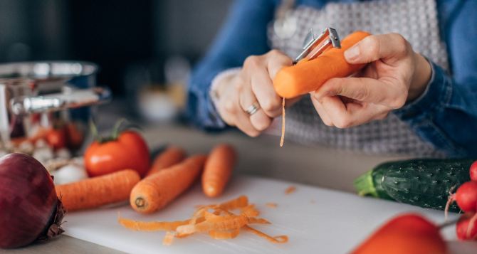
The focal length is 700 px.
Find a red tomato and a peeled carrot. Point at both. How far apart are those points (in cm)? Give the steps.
Red tomato: pixel (117, 155), depth: about 88.2 cm
Peeled carrot: pixel (317, 70), depth: about 70.2 cm
Difference in the image plane: about 24.9 cm
Depth difference = 88.2 - 70.2 = 18.0 cm
Straight-line distance = sqrt(difference in the image plane^2 + depth difference^2) = sqrt(24.9^2 + 18.0^2) = 30.7 cm
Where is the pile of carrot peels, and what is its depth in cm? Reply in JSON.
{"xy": [211, 223], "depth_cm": 75.0}
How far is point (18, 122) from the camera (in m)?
0.886
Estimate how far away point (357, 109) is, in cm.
76.8
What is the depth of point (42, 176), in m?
0.722
